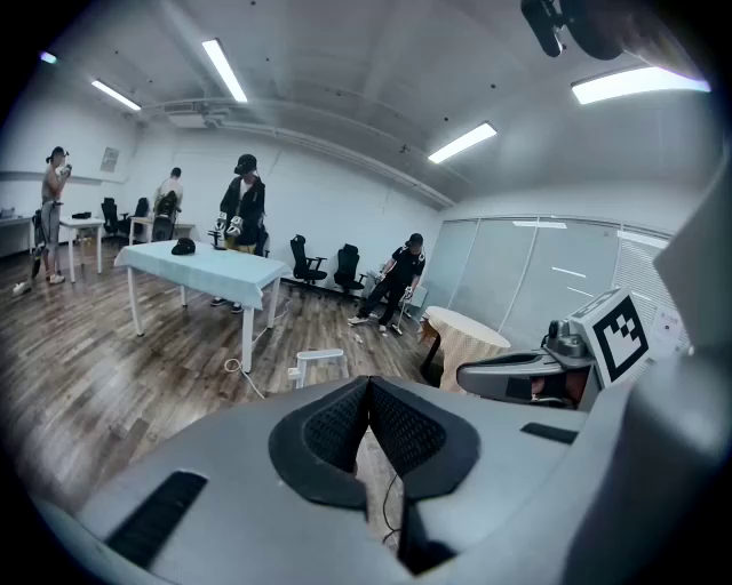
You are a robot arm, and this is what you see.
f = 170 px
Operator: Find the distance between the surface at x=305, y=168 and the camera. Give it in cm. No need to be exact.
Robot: 297cm
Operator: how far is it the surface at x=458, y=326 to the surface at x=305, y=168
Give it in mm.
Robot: 3819mm
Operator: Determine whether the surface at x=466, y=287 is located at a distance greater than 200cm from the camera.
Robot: yes
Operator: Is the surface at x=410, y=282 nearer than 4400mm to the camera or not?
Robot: yes
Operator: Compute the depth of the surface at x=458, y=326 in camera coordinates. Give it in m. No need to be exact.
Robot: 1.53m
